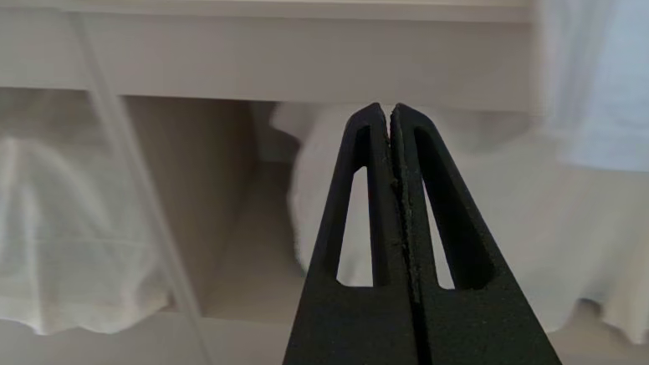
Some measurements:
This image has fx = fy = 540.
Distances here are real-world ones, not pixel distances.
Prompt: What is the direct line distance between the point at 241,179 and the point at 287,266?
Response: 17.0cm

Prompt: Estimate the camera's range to the point at 241,179.
Response: 90.7cm

Prompt: Which is farther out, the point at 427,1 or the point at 490,197?
Response: The point at 490,197

Prompt: Check whether the point at 309,42 lies at a greater depth than the point at 577,311. (Y/N)
Response: N

Prompt: Let me know the depth of the point at 426,29.
Response: 41.9cm

